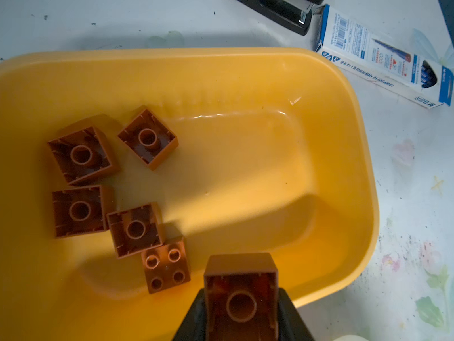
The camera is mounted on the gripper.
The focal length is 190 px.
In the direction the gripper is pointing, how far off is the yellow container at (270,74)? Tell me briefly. I'd say 10.6 centimeters.
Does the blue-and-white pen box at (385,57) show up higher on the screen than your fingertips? Yes.
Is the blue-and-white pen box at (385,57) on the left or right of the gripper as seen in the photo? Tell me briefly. From what I can see, right.
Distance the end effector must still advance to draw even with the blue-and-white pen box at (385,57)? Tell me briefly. Roughly 19.4 centimeters ahead of the tips.
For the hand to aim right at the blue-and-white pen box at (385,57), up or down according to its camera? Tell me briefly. That's a move up.
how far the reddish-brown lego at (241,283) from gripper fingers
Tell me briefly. roughly 1.2 centimeters
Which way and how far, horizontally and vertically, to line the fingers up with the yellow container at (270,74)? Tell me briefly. Adjust 2.4 centimeters to the right and 9.1 centimeters up.
